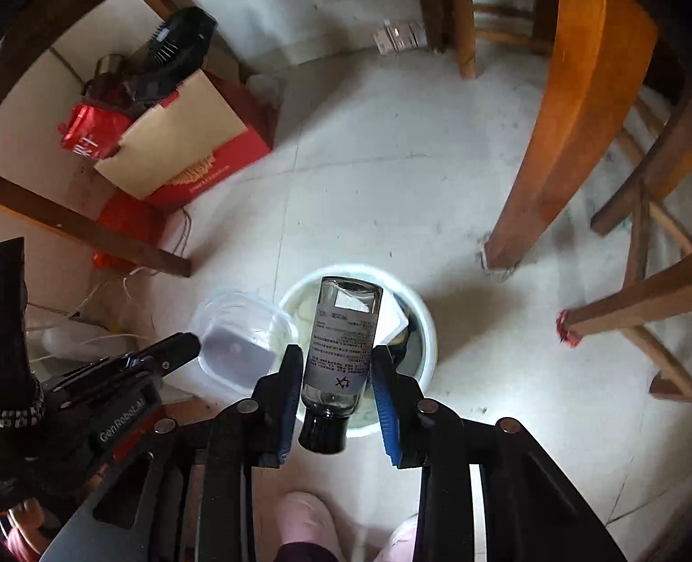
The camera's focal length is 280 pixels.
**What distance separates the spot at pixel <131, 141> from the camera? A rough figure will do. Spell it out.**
Thirty-seven centimetres

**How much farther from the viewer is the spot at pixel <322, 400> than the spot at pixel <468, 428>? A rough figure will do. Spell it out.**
Three centimetres

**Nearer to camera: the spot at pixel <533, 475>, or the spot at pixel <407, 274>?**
The spot at pixel <533, 475>

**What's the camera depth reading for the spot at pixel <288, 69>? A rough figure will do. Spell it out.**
Sixty-seven centimetres

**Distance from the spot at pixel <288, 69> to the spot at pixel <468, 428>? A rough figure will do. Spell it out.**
Ninety-five centimetres

